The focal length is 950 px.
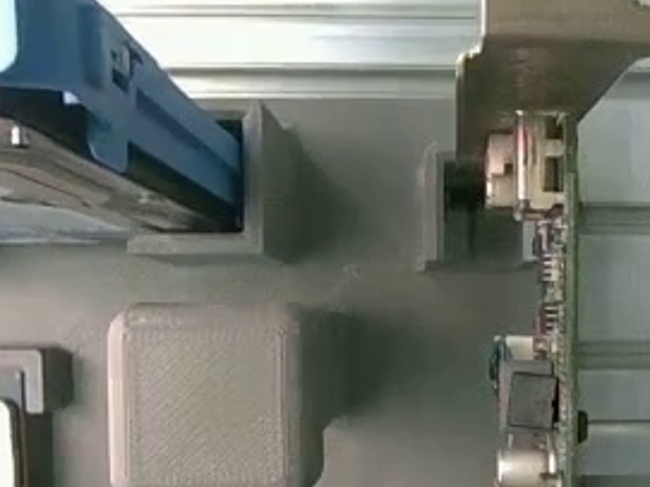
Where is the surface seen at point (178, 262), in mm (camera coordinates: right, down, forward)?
(-38, 6, 265)

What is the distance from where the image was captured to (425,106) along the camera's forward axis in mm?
278

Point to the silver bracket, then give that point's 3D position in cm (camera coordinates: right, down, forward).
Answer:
(555, 27), at (2.6, -2.4, 10.7)

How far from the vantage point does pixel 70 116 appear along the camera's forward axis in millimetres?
145

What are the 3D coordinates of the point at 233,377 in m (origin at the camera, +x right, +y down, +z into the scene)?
(-0.012, 0.019, 0.134)

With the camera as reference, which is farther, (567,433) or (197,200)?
(197,200)

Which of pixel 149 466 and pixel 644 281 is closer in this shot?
pixel 149 466

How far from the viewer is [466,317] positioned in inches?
10.65

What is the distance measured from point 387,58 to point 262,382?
0.559ft

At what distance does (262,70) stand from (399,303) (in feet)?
0.260

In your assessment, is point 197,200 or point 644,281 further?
point 644,281

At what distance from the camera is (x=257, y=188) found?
0.239 m

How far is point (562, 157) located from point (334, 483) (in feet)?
0.534

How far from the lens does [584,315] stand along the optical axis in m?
0.271

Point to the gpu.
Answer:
(533,375)

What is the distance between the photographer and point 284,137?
0.871ft

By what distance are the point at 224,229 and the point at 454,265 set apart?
6.0cm

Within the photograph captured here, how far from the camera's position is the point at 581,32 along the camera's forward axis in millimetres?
106

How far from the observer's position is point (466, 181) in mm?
243
